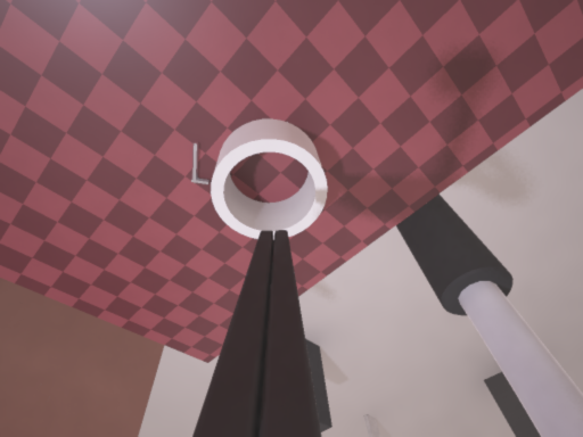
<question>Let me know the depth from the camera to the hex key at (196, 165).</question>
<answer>Somewhere near 28.7 centimeters.</answer>
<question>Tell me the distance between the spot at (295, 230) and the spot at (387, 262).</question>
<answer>I'd say 151.2 centimeters.</answer>
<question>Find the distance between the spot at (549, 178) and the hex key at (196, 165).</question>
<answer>That's roughly 173.3 centimeters.</answer>
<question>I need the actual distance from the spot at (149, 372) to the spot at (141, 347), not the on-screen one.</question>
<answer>Around 5.2 centimeters, point to point.</answer>
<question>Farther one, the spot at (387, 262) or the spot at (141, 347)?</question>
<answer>the spot at (387, 262)</answer>
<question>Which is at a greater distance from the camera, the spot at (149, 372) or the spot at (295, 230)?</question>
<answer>The spot at (149, 372) is farther.</answer>
